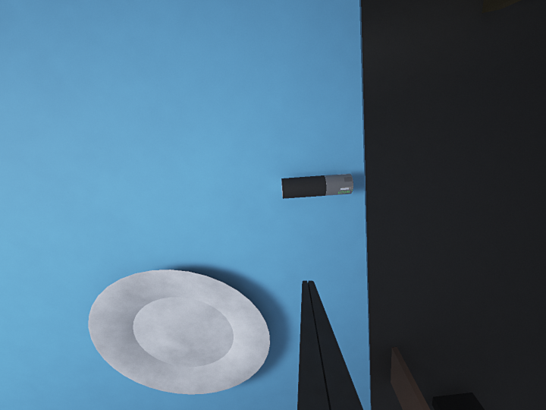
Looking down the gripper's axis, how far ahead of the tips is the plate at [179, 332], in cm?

12.3

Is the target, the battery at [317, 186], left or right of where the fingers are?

right

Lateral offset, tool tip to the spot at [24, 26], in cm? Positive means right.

-22.7

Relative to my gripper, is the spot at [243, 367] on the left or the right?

left

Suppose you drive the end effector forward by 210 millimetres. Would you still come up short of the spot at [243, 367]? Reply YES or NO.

NO

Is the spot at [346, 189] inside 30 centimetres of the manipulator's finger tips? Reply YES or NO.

YES

